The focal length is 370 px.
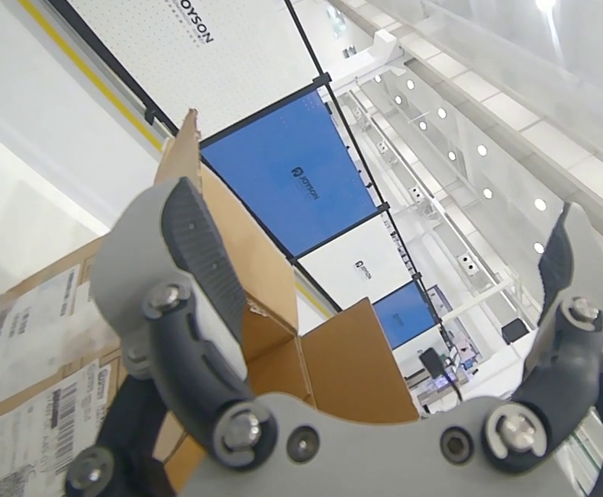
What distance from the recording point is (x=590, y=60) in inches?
157.68

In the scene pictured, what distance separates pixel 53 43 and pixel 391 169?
6.35 meters

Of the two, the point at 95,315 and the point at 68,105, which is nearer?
the point at 95,315

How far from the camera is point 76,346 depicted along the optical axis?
299 millimetres

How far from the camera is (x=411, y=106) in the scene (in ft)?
25.05

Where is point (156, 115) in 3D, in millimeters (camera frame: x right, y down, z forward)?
(-917, -841, 2398)

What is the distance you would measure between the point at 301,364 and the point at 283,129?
7.685ft

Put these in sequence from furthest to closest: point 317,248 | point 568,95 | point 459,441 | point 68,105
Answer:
point 568,95 → point 317,248 → point 68,105 → point 459,441

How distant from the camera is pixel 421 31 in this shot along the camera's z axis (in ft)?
21.96

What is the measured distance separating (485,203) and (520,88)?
241.9 centimetres

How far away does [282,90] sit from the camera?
244.7 cm

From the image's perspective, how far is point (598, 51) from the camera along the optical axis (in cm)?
381.2

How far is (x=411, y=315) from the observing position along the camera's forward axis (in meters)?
4.48

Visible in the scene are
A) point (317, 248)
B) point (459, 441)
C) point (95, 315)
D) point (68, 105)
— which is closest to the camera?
point (459, 441)

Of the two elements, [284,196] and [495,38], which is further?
[495,38]

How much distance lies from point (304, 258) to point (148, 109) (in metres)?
1.93

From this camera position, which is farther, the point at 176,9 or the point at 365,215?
the point at 365,215

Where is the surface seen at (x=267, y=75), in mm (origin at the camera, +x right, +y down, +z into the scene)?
(-242, -1142, 2353)

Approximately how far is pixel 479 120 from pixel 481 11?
1.96 m

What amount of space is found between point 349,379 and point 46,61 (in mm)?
2098

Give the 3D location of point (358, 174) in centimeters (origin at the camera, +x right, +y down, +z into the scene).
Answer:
(48.2, -63.7, 309.9)

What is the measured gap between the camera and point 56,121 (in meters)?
1.72

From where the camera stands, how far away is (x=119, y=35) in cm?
204.8
